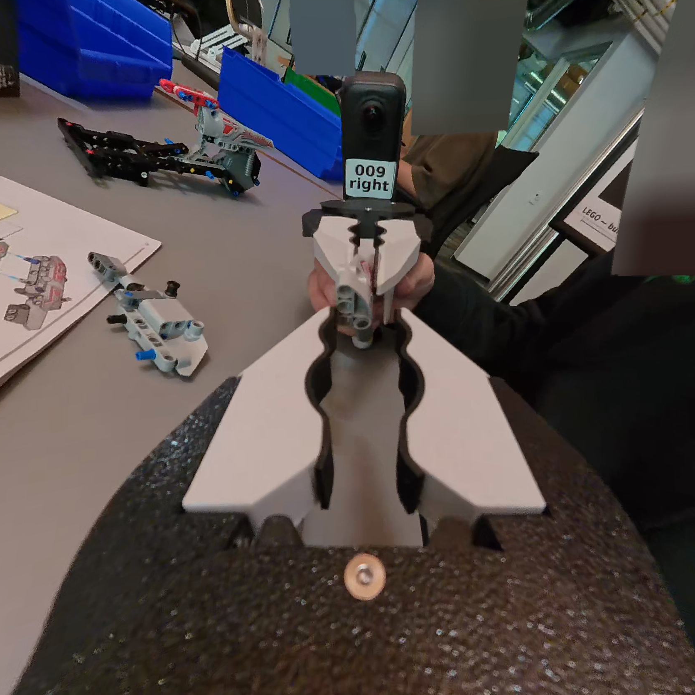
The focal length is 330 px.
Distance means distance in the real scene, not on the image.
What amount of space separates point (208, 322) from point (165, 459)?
0.186m

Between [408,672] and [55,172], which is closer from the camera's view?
[408,672]

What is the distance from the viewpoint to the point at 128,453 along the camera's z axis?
16.0 centimetres

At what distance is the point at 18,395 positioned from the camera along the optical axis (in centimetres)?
15.7

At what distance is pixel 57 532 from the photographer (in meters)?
0.130

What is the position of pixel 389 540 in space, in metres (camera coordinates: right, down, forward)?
(0.025, 0.109, 0.187)

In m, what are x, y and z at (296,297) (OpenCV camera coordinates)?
(-0.047, -0.049, 0.327)

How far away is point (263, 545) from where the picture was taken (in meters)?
0.059

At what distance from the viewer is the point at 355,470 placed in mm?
212

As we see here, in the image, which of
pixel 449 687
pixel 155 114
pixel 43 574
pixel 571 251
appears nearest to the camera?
pixel 449 687

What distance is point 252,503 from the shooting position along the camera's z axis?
0.213 feet

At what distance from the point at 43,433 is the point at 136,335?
0.067 m

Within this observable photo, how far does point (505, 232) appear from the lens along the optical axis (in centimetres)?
379.8

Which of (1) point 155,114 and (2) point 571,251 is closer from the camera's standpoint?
(1) point 155,114

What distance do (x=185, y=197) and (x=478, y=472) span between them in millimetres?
402

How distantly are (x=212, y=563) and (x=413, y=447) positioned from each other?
43 mm

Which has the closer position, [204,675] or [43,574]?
[204,675]

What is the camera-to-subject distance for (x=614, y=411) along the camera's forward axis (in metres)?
0.219

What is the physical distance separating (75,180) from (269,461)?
0.343 metres

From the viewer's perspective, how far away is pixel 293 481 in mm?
68

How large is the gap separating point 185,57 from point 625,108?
160.63 inches

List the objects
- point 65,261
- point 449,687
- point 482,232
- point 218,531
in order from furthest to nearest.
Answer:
point 482,232 → point 65,261 → point 218,531 → point 449,687

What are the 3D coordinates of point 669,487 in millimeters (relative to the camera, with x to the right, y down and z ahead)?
(183, 79, 178)
